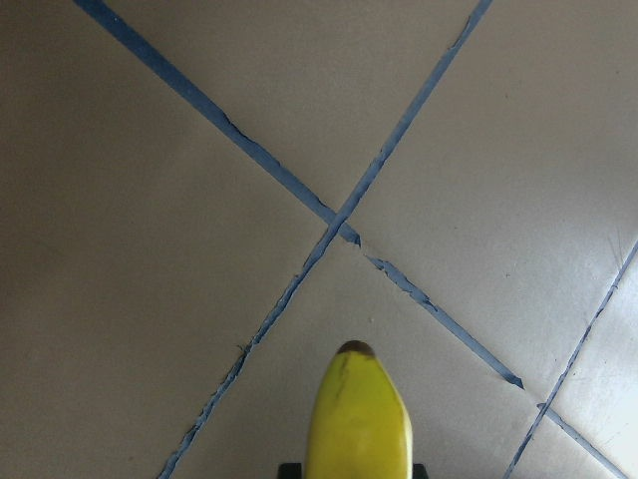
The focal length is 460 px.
- Pixel (47,210) is how far from the camera in meters? Answer in a sentence.
- The camera is separated from pixel (47,210) by 0.242 m.
- Where along the depth axis is pixel (565,249), counting from the camera in meters? Answer in a sentence.
- Measured from the camera, pixel (565,249) is 0.502 m away.
- please estimate depth for pixel (186,457)
(in meters) Answer in a sentence.
- Pixel (186,457) has a depth from the camera of 0.317 m.
- How far off is pixel (61,275) from whoever took this picture in meters? Answer in a sentence.
- Pixel (61,275) has a depth from the camera of 0.252 m.
- Compared with pixel (94,146), is pixel (285,407) closer to the camera? Write 1 for yes and 0 for no.
- 0
- Please determine how far apart pixel (47,210) and pixel (565,249) are. (in meters) Answer in a sentence.
- From pixel (47,210) to pixel (565,249) it is 0.485 m.
- What depth does the camera see pixel (478,104) at in meters? Answer in a sentence.
- The z-distance from the camera to pixel (478,104) is 0.387 m.
